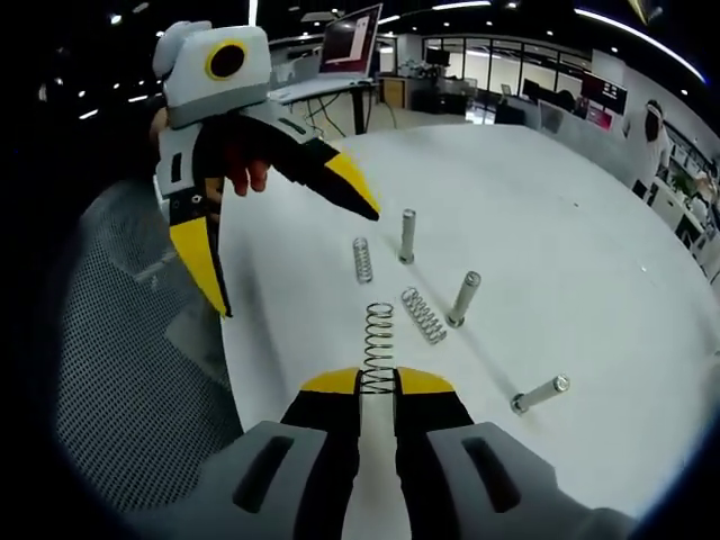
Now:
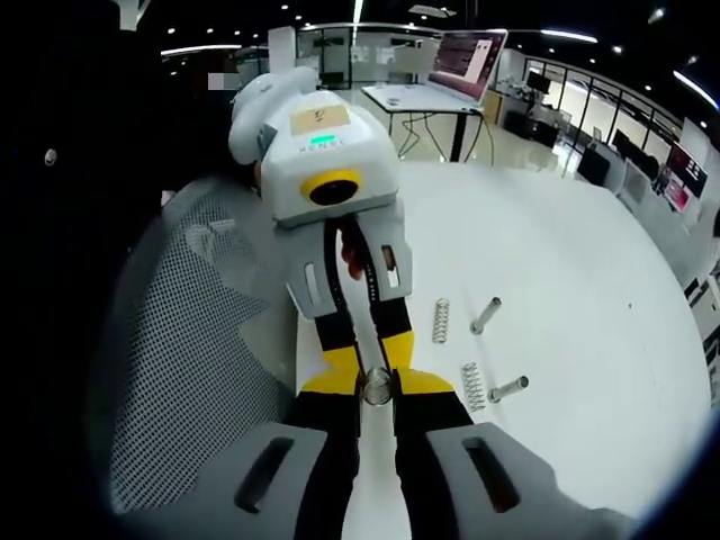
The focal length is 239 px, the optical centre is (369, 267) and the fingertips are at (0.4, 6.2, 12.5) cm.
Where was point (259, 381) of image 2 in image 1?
[196, 384]
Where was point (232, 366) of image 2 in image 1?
[163, 368]
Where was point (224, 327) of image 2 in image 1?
[149, 331]
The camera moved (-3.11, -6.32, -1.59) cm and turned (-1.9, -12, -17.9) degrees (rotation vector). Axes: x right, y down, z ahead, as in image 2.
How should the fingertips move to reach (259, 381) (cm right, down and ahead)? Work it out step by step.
In image 1: (196, 384)
Lens distortion: too large to triangulate
Depth by eye ≈ 20.2 cm
Right of the camera ≈ -11.1 cm
Down from the camera ≈ 11.5 cm
From the fingertips = (right, down, depth) − fingertips = (-11.1, 11.5, 20.2) − (0.4, 6.2, 12.5) = (-11.5, 5.3, 7.7) cm
Between the fingers? no
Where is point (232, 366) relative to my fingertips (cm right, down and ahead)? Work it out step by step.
In image 1: (163, 368)
Lens distortion: too large to triangulate
Depth by eye ≈ 17.9 cm
Right of the camera ≈ -12.5 cm
Down from the camera ≈ 9.0 cm
From the fingertips = (right, down, depth) − fingertips = (-12.5, 9.0, 17.9) − (0.4, 6.2, 12.5) = (-12.9, 2.8, 5.4) cm
Between the fingers? no
